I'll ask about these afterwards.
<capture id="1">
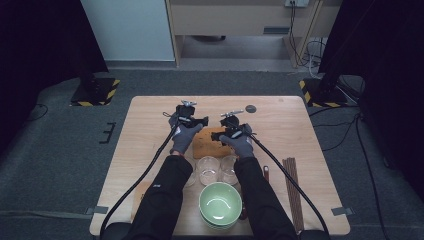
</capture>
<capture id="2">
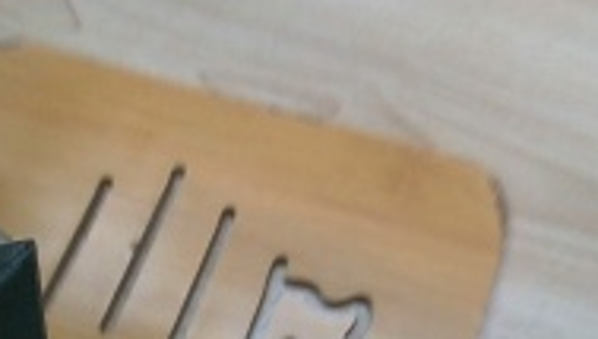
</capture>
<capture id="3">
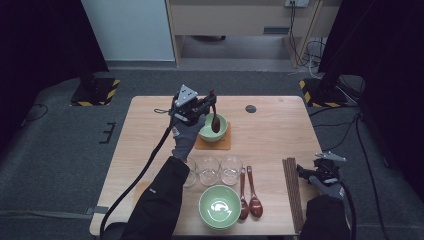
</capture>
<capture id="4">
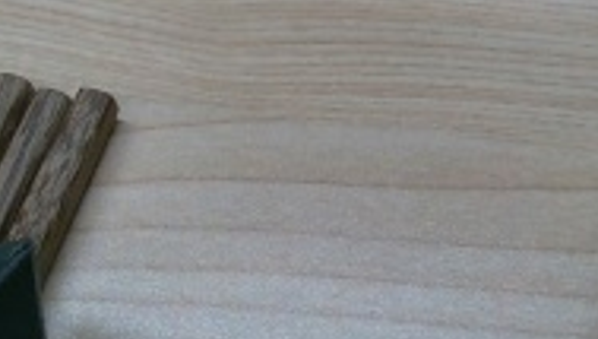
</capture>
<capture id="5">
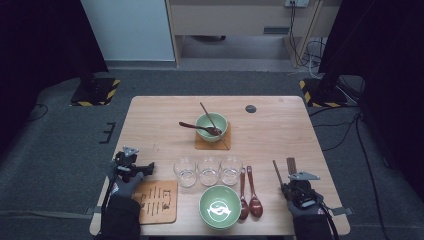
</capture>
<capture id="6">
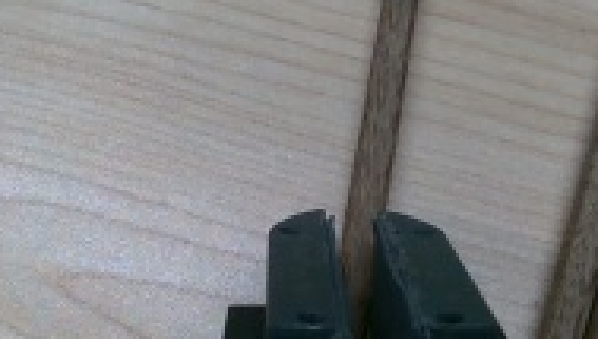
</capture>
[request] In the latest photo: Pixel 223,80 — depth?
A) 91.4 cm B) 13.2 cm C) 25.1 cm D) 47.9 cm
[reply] B) 13.2 cm
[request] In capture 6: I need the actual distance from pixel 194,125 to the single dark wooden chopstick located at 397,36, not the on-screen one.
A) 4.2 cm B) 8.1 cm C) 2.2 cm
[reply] A) 4.2 cm
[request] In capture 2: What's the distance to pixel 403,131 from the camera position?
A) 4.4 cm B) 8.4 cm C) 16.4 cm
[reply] C) 16.4 cm
